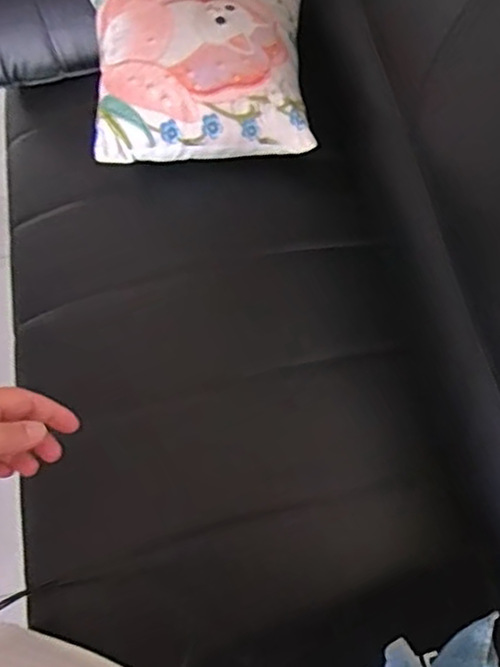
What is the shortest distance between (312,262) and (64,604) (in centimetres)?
62.8

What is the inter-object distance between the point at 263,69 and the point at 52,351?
0.583 metres

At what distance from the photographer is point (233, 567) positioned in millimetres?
825

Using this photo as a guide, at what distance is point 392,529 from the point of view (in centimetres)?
79.1

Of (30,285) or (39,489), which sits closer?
(39,489)

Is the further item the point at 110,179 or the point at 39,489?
the point at 110,179

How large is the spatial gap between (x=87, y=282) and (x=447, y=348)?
595mm

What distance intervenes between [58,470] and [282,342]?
453mm

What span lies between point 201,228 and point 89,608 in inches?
23.36

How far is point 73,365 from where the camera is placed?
3.891 ft

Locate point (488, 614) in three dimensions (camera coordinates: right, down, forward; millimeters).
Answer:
(264, 314, 626)

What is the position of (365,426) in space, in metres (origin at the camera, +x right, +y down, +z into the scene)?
(0.174, 0.139, 0.879)

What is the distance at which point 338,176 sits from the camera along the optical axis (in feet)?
3.451

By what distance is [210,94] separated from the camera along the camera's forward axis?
1018 millimetres

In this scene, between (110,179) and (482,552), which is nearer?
(482,552)

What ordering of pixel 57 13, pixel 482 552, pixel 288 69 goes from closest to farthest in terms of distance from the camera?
pixel 482 552, pixel 288 69, pixel 57 13

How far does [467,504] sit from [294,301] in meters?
0.513

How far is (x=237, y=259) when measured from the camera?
1083 mm

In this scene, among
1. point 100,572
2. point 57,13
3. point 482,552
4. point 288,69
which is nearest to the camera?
point 482,552

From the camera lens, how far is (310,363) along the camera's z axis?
92.8cm

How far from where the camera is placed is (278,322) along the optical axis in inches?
46.10

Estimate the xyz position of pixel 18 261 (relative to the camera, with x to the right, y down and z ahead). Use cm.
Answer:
(-36.0, -10.9, 115.5)

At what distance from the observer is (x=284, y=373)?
0.927m
